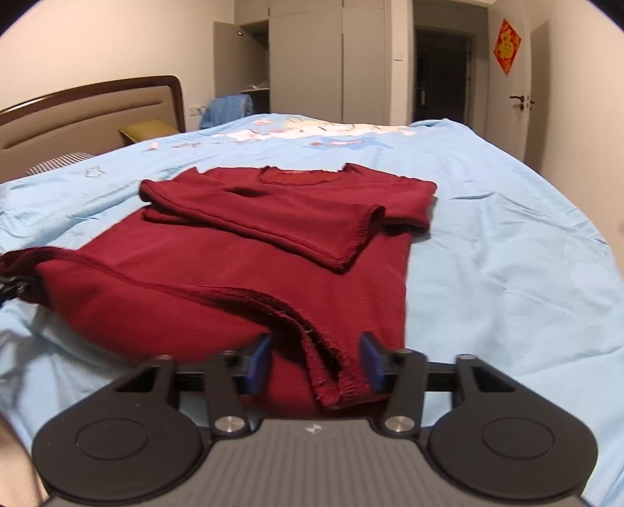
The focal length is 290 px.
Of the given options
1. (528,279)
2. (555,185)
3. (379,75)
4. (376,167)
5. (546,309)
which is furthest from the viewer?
(379,75)

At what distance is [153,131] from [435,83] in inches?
150.13

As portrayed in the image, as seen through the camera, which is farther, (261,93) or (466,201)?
(261,93)

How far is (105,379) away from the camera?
14.0 centimetres

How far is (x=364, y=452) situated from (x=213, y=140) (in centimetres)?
134.0

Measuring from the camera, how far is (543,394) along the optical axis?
129 millimetres

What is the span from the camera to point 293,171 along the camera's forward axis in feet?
1.697

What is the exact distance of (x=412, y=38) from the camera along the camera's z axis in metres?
2.041

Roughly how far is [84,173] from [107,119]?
1.207m

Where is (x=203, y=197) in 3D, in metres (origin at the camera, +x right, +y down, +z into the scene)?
(-0.152, -0.098, 0.363)

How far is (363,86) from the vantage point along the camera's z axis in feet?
8.052

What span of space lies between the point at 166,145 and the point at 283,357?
51.05 inches

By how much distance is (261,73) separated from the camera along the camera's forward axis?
3112 millimetres

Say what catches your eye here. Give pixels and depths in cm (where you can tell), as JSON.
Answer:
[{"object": "yellow pillow", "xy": [148, 130], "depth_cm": 159.4}, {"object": "light blue bedsheet", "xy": [507, 253], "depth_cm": 26.5}, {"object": "headboard", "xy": [89, 105]}, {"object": "dark red shirt", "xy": [218, 273], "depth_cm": 23.2}]

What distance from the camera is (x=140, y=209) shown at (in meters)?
0.385

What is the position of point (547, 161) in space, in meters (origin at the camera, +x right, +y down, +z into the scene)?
(1.901, -0.889, 1.676)

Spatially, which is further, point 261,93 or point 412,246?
point 261,93

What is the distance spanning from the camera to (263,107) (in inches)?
116.31
